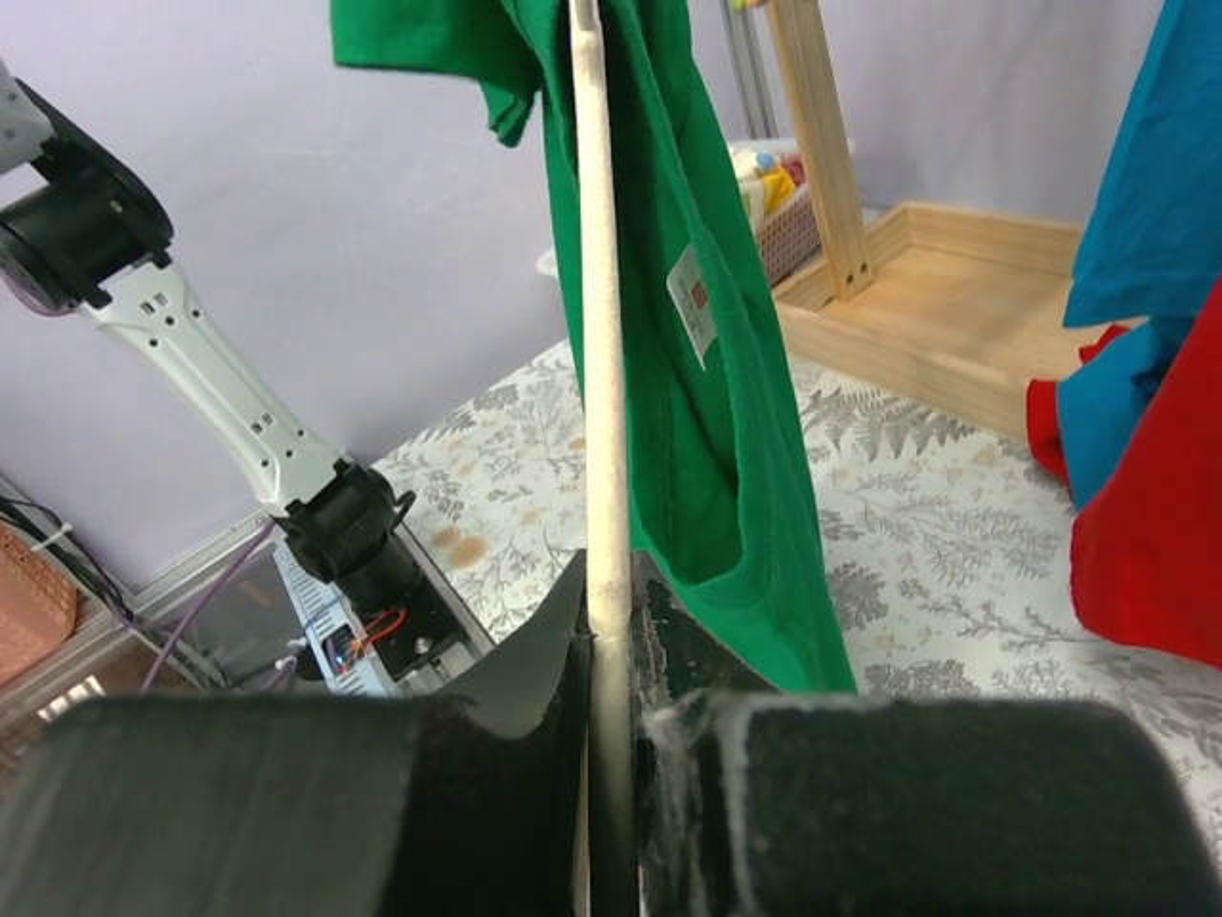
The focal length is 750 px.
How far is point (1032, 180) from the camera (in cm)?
80.9
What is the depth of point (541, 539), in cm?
68.7
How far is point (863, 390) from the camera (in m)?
0.694
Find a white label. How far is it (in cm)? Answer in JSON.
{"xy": [684, 281], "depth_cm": 21.8}
